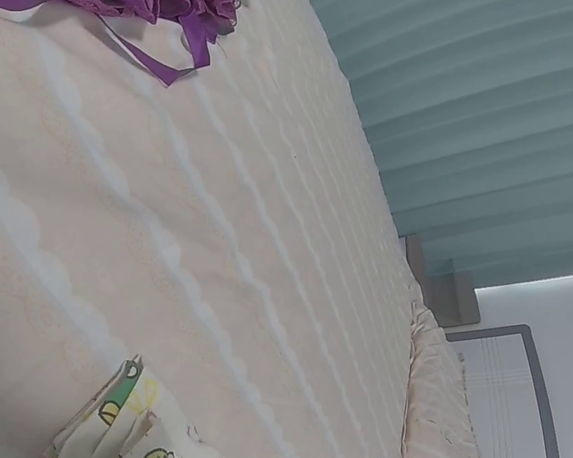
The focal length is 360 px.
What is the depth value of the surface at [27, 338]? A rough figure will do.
0.13 meters

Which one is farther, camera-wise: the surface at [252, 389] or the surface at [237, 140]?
the surface at [237, 140]

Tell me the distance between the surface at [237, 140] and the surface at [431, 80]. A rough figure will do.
1.26 meters

